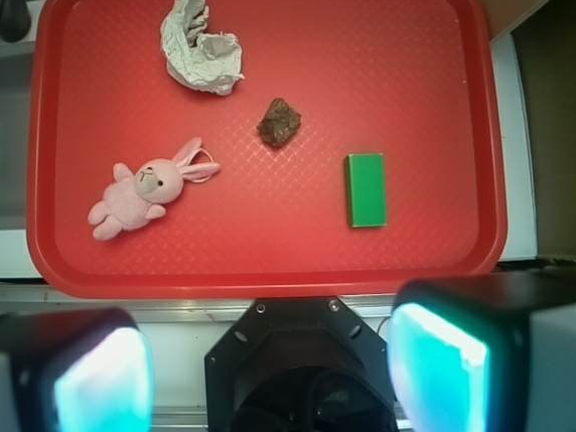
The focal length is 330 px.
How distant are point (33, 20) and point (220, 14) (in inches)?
7.22

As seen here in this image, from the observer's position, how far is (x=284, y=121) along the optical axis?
26.3 centimetres

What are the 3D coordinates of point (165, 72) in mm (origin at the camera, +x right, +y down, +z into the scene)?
(-108, -127, 283)

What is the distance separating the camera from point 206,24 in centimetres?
27.6

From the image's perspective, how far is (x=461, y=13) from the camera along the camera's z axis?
30.1cm

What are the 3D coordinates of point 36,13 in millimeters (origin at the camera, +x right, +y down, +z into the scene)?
(-242, -196, 283)

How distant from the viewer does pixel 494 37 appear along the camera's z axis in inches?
11.41

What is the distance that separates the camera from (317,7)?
29.5 centimetres

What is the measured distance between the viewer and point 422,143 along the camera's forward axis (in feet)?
0.964

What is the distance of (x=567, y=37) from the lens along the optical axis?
0.252 metres

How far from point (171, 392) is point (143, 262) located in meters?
0.113

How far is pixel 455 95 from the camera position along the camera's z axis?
299mm

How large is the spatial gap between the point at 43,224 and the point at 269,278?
0.641ft

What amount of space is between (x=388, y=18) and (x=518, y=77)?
13.8cm

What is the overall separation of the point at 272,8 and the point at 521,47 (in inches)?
9.49

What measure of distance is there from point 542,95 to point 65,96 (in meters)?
0.430

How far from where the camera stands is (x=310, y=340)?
23.6 cm

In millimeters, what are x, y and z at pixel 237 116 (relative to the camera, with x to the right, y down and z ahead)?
(-44, -86, 284)
